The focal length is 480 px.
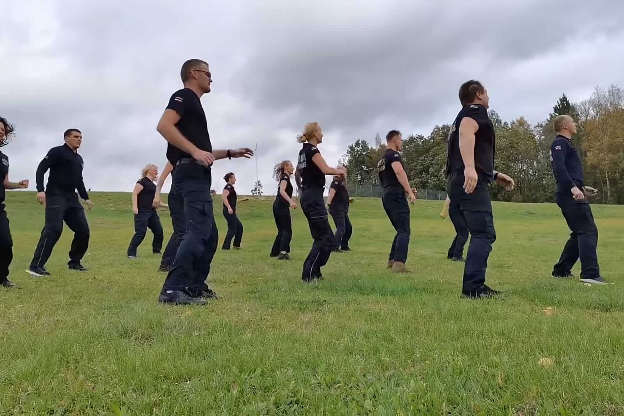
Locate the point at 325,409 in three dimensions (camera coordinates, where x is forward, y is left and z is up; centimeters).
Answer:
(209, -6, -87)

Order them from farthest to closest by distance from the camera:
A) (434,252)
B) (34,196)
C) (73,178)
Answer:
(34,196)
(434,252)
(73,178)

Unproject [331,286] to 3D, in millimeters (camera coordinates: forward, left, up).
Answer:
(5594, -223, -902)

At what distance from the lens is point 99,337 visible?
3.17m

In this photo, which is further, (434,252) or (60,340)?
(434,252)

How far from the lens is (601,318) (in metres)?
3.79

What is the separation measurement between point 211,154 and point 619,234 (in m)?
18.8

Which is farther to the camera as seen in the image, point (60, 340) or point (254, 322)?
point (254, 322)

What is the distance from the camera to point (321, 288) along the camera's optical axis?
5.54 m

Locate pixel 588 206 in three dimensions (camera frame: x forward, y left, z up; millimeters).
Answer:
(6449, -3677, 18)

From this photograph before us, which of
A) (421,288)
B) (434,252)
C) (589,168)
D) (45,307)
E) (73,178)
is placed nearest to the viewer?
(45,307)

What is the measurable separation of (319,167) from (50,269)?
16.8ft

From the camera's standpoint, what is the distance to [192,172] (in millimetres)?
4730

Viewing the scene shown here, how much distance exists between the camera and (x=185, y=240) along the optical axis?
4.73 meters

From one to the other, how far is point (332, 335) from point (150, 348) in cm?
116

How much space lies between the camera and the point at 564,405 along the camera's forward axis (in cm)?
207

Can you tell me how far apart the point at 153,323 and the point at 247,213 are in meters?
31.9

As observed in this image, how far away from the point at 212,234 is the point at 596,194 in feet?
18.5

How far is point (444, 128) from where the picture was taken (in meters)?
71.6

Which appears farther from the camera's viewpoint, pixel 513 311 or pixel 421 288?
pixel 421 288

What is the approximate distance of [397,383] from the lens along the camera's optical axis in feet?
7.82

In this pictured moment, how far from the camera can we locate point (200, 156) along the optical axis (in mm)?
4469

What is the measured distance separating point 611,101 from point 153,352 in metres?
66.8
